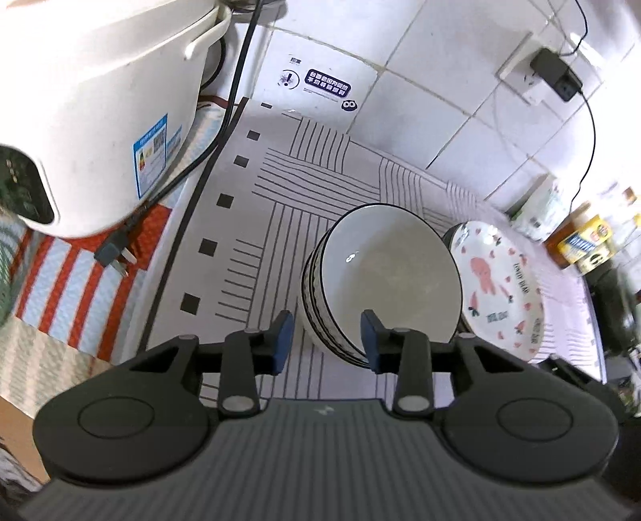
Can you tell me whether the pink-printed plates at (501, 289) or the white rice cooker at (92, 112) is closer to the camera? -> The white rice cooker.
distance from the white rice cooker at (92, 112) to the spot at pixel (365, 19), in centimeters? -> About 29.8 centimeters.
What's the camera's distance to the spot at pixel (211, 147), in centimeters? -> About 30.0 centimeters.
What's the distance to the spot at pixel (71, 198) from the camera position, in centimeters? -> About 14.7 centimeters.
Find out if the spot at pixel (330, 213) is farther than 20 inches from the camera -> No.
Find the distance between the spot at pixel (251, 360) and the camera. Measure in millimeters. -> About 78 millimeters.
